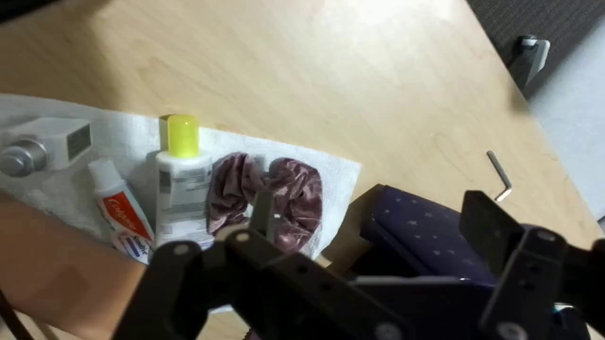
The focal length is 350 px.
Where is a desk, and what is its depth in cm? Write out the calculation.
Pixel: (378, 80)
Endpoints: (20, 18), (539, 127)
Apparent span = sqrt((539 - 20)^2 + (127 - 18)^2) = 530 px
Physical span ≈ 45.4 cm
Depth = focal length * physical span / apparent span = 350 * 45.4 / 530 = 30.0 cm
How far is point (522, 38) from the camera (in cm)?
112.0
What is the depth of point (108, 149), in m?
0.267
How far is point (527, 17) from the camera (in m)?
1.104
